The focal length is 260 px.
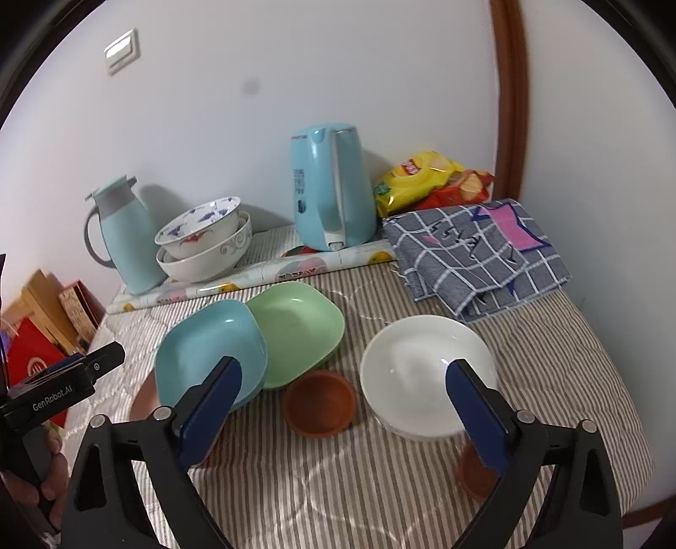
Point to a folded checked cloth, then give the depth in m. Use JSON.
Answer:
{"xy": [478, 254], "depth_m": 0.341}

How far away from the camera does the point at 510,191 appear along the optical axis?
0.524 meters

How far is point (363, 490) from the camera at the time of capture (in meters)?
0.182

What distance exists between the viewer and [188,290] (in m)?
0.392

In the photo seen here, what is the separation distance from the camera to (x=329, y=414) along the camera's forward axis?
238mm

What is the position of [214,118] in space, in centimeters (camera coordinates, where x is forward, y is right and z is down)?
(38.0, -24.9, -32.8)

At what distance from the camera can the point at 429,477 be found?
0.595 feet

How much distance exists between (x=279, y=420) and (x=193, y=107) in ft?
1.808

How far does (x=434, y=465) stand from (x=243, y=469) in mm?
187

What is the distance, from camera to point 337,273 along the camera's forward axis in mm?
406

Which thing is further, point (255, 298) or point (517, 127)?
point (517, 127)

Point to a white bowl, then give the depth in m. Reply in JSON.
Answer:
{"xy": [423, 372], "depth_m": 0.248}

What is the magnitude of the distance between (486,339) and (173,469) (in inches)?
12.78

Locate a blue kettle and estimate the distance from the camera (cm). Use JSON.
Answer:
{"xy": [334, 190], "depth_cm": 31.6}

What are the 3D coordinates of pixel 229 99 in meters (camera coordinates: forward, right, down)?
(0.362, -0.216, -0.359)

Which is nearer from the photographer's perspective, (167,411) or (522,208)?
(167,411)

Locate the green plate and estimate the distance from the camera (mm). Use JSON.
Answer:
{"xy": [296, 334], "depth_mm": 327}

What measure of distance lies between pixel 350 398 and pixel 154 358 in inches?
12.32

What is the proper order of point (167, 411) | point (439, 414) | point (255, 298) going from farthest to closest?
point (255, 298) → point (439, 414) → point (167, 411)

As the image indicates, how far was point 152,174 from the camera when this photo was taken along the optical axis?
41.3 centimetres

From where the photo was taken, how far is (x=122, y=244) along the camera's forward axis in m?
0.364

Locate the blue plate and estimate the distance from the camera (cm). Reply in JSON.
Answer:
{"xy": [203, 351], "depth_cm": 27.2}

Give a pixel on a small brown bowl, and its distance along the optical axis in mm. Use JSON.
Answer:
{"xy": [319, 401], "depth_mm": 245}
